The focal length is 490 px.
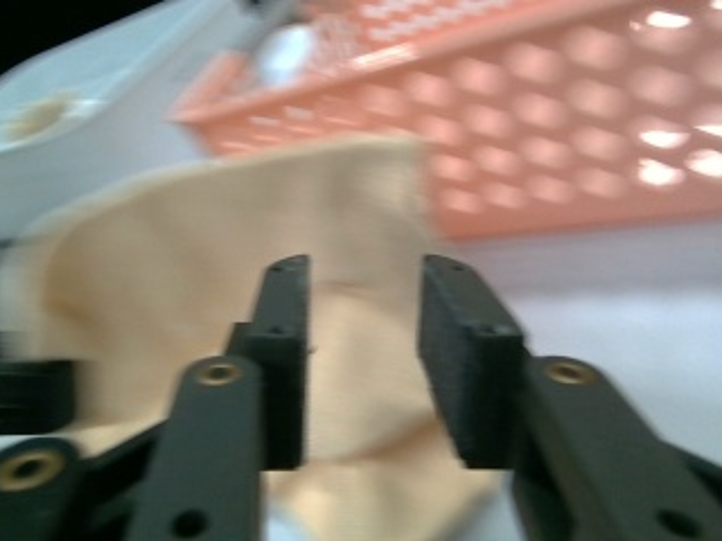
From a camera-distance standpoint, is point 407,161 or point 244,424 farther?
point 407,161

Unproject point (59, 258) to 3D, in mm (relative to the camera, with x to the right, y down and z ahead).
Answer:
(-93, -4, 143)

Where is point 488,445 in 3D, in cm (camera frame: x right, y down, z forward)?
(1.9, 2.6, 7.4)

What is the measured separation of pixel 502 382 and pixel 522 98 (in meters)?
0.107

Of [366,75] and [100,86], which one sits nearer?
[366,75]

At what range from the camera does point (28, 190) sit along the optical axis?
0.990 feet

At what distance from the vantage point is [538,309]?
0.557 feet

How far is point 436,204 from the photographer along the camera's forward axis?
0.189m

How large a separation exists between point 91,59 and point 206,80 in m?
0.388

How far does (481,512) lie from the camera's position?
0.123 meters

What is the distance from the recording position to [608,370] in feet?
0.481

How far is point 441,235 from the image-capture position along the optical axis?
203 mm

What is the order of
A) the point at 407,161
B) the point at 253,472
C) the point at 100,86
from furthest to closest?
1. the point at 100,86
2. the point at 407,161
3. the point at 253,472

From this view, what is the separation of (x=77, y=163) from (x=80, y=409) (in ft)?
0.623

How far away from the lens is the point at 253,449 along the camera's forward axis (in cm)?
5.5

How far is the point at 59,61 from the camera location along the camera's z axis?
1.661ft

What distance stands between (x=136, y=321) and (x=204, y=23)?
0.916 feet
